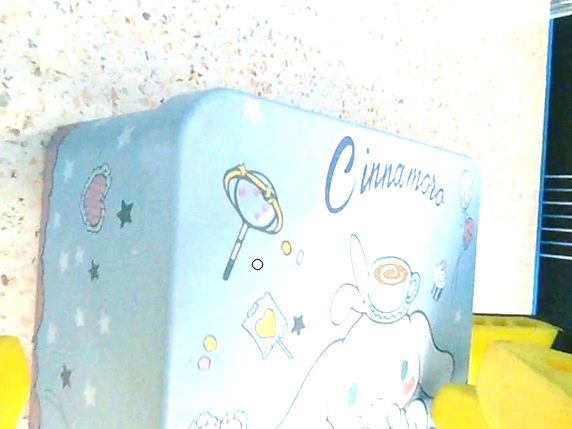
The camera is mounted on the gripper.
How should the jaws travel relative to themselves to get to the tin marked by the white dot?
0.00 m right; 0.01 m up; 0.02 m forward
